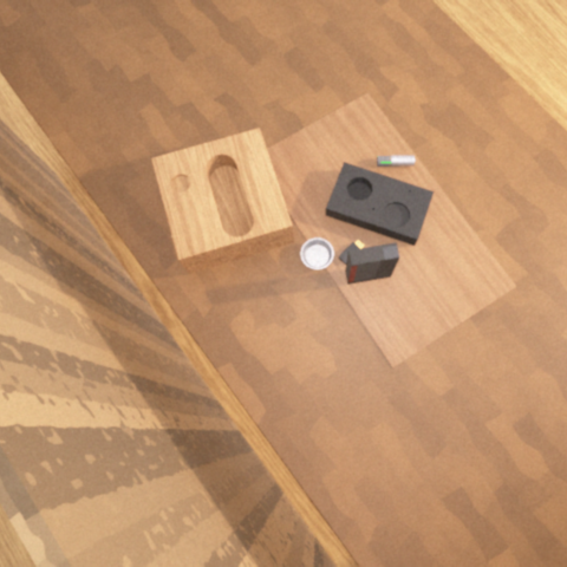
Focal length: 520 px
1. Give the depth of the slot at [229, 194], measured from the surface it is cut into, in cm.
3.8 cm
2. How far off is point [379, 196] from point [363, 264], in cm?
16.2 cm
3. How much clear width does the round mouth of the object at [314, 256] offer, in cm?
4.9 cm
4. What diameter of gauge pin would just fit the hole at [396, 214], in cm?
4.6 cm
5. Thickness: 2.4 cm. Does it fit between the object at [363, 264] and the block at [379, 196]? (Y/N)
Y
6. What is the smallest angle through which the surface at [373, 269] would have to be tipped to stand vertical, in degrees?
0 deg
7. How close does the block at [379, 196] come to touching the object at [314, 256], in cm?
4.8 cm
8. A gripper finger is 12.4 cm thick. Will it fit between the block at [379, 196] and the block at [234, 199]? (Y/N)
N
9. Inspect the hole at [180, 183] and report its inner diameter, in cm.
3.2 cm
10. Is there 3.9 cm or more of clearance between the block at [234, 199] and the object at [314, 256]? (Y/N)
N
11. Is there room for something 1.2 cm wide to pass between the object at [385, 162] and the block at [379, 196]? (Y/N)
Y
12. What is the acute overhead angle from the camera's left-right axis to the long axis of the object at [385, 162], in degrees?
1 deg
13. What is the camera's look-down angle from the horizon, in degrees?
74 deg
